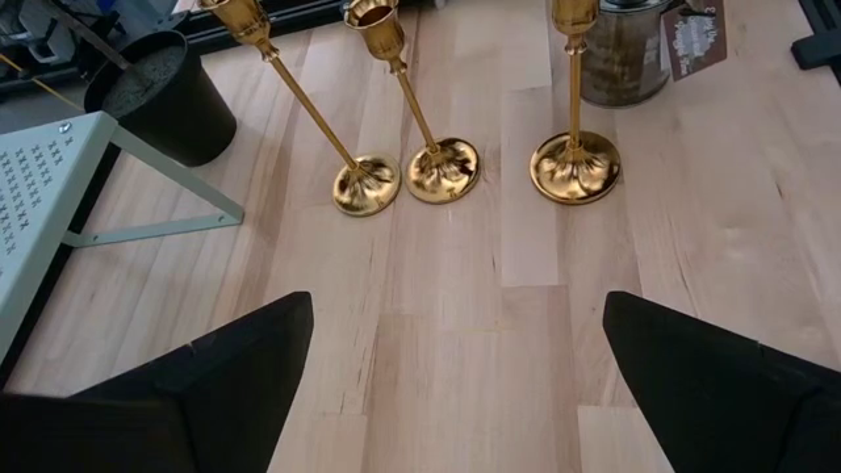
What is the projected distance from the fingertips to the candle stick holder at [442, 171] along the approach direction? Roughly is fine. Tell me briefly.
About 10 inches along the axis.
